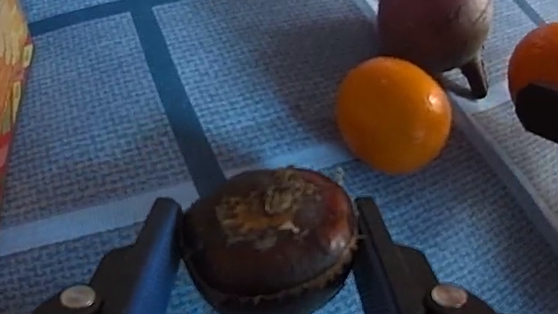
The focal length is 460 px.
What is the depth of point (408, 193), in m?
0.149
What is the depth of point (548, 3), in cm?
24.0
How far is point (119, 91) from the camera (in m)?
0.168
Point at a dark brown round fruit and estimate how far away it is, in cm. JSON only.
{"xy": [270, 242], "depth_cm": 9.2}
